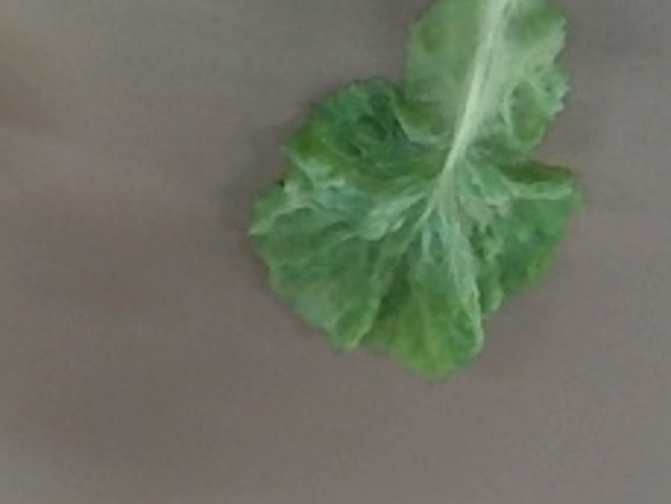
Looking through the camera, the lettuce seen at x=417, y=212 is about 44.3 cm away.
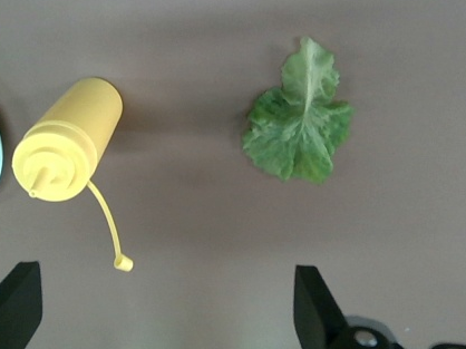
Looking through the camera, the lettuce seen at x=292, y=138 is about 49.3 cm away.
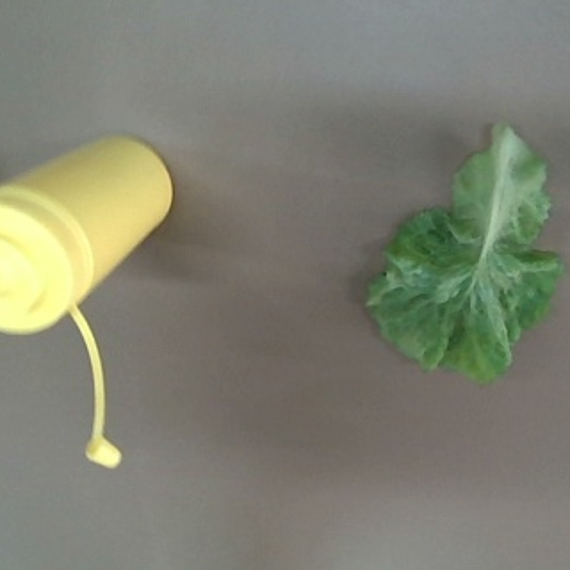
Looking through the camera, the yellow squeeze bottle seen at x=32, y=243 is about 30.2 cm away.
